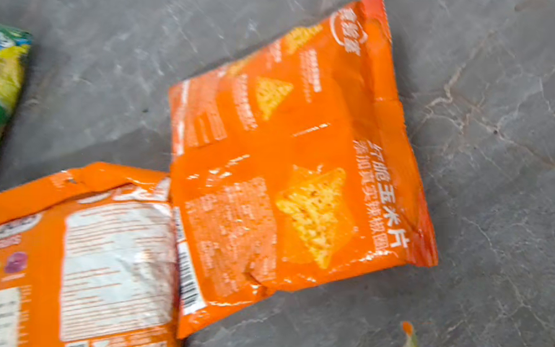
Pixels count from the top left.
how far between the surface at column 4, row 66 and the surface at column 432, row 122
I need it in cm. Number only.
29.4

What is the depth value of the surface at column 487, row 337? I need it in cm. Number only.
16.9

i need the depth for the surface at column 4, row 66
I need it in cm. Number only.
35.3

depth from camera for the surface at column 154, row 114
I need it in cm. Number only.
30.1

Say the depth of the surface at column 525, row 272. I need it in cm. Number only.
16.5

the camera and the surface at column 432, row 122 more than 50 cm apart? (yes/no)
No.

